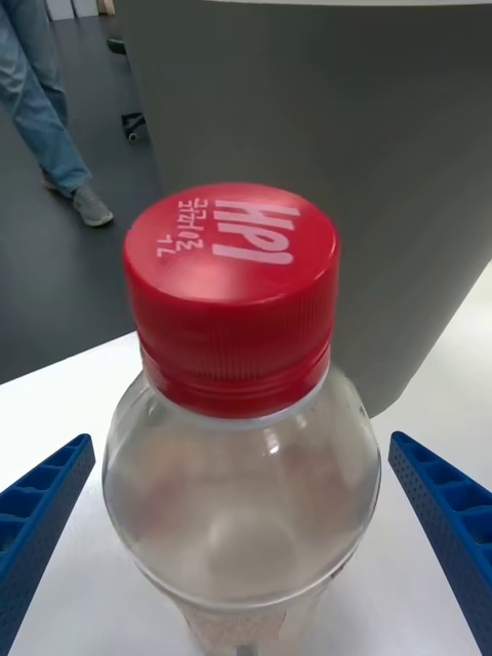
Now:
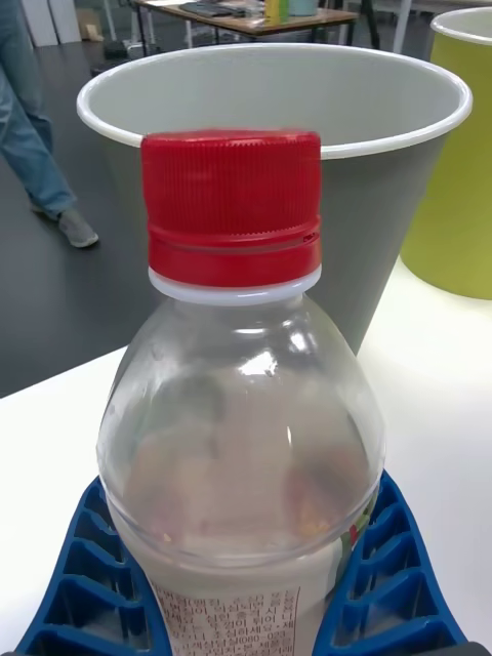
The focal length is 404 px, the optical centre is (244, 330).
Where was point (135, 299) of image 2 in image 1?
hidden
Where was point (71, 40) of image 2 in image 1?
[88, 14]
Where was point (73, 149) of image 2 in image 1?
[88, 125]
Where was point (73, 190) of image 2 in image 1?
[88, 167]
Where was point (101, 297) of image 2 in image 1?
[115, 278]
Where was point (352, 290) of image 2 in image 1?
[460, 258]
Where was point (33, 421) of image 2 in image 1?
[33, 414]
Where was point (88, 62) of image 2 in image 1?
[105, 34]
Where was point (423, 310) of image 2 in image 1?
out of view
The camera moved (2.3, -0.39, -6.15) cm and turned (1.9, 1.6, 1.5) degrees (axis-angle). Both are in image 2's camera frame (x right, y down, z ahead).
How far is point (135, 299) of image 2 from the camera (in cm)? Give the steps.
Match in image 1: hidden, so can't triangulate
Depth: about 159.6 cm
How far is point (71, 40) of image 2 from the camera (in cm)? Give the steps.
Match in image 1: (88, 14)
Lens distortion: small
Corrected for the turn = (88, 14) rotated by (-1.9, -1.6, -1.5) degrees = (71, 36)
Shift in y = 36 - 40 = -4 px, too small to triangulate
Depth: about 452.4 cm
